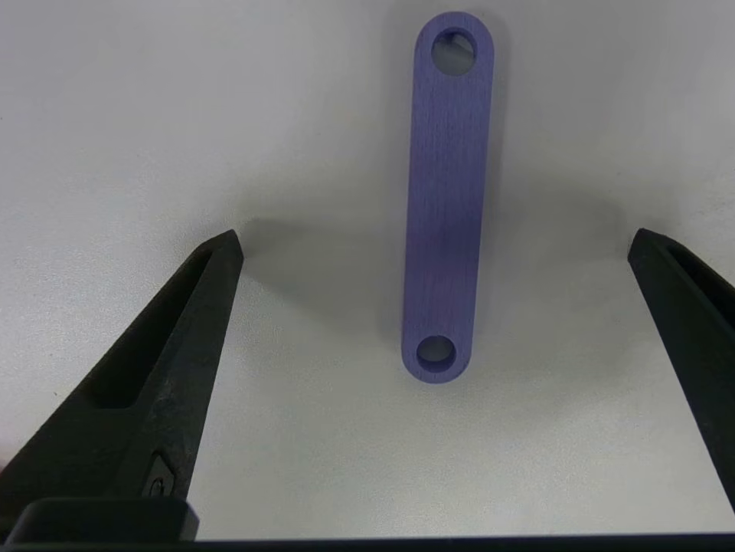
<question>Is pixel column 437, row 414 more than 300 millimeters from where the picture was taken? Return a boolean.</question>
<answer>false</answer>
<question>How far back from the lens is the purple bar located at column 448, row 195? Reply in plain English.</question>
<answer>Its depth is about 115 millimeters.</answer>
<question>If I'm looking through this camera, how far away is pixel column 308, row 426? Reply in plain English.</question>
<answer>Depth: 142 millimeters.</answer>
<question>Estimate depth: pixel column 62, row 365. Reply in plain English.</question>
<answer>Pixel column 62, row 365 sits about 144 millimeters away.</answer>
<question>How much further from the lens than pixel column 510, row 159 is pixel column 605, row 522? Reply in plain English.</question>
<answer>About 21 millimeters further away.</answer>
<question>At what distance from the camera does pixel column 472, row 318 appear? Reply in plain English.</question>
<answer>The depth is 122 millimeters.</answer>
